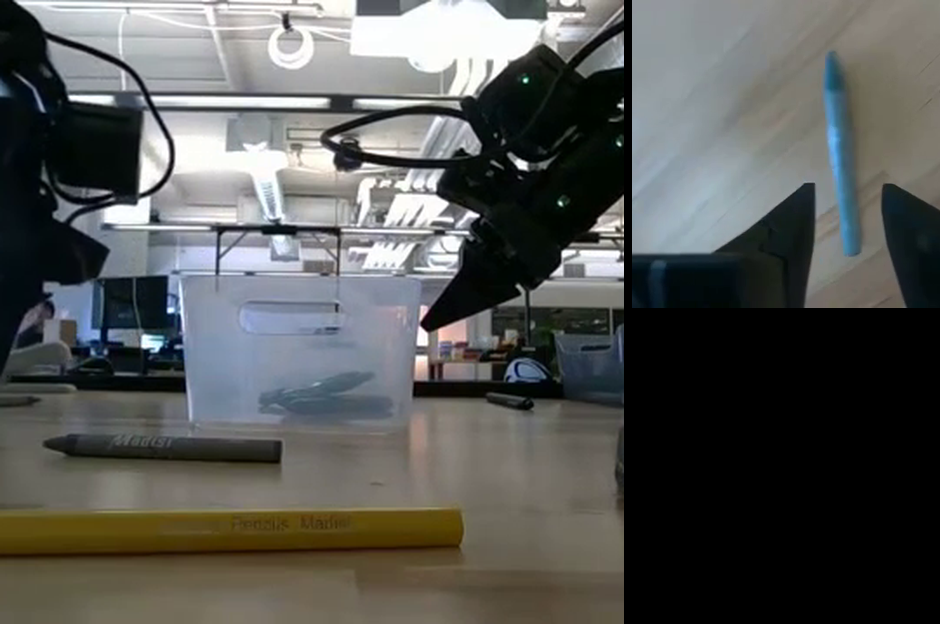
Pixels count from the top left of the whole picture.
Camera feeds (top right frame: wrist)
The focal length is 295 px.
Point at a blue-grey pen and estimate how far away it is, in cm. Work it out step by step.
Position in the image: (840, 154)
Edges: (828, 155), (854, 152)
Size in the image = √((854 − 828)² + (155 − 152)²) = 26 px
Real size ≈ 1.1 cm
Distance from the camera = focal length × real size ÷ size in the image = 295 × 1.1 ÷ 26 = 12.5 cm
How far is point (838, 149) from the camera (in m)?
0.12
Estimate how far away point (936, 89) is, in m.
0.12
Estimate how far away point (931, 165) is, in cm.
12.6
